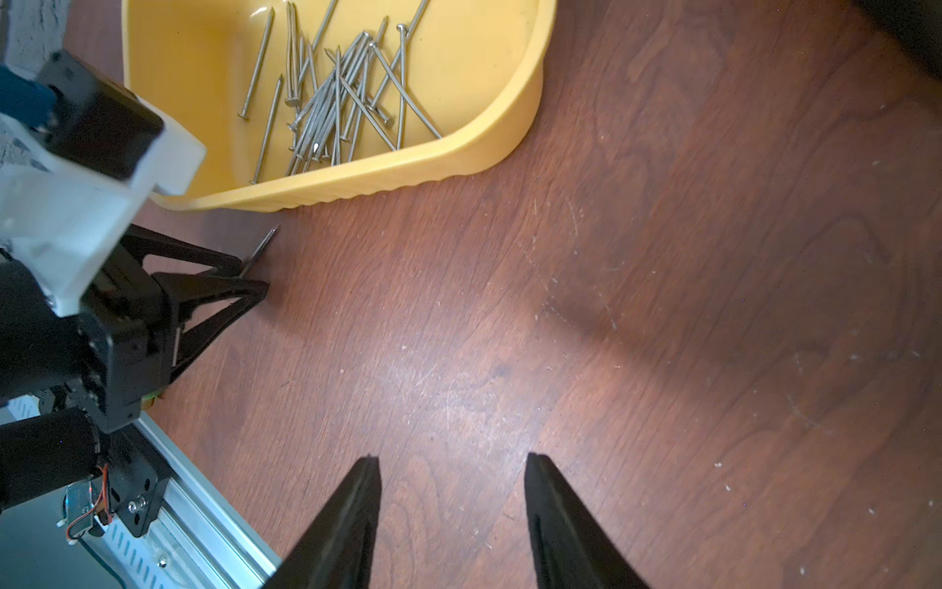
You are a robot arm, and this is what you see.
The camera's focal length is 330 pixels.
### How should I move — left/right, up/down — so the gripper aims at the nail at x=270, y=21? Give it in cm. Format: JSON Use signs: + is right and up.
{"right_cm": -13.1, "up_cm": 14.0}

